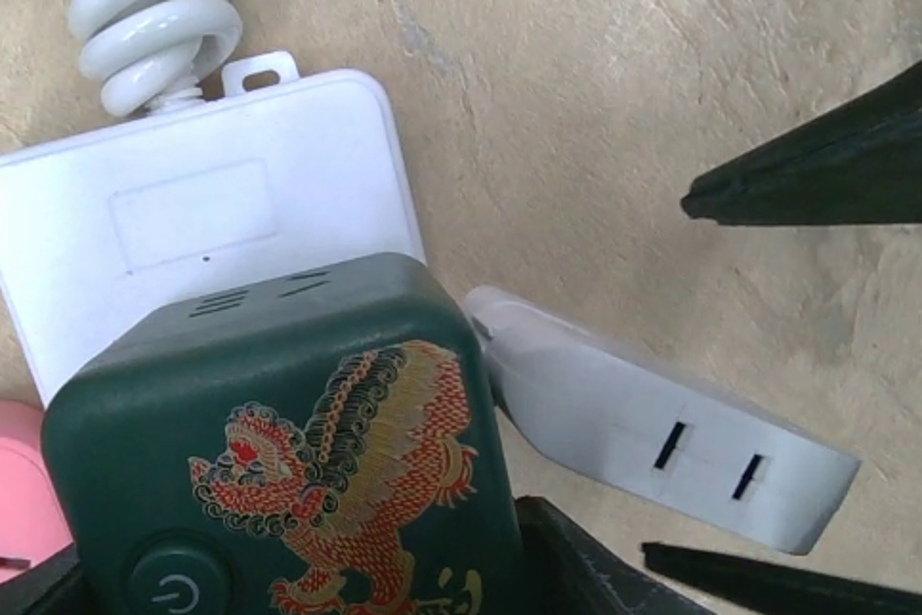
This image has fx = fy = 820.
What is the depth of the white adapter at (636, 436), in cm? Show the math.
Actual size ≈ 1.8 cm
Opposite edges: (614, 486), (668, 368)
Size in pixels = √((668 - 614)² + (486 - 368)²) = 130 px
Distance = focal length × actual size / size in pixels = 820 × 1.8 / 130 = 11.4 cm
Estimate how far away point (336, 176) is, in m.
0.149
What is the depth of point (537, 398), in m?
0.112
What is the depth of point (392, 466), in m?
0.102
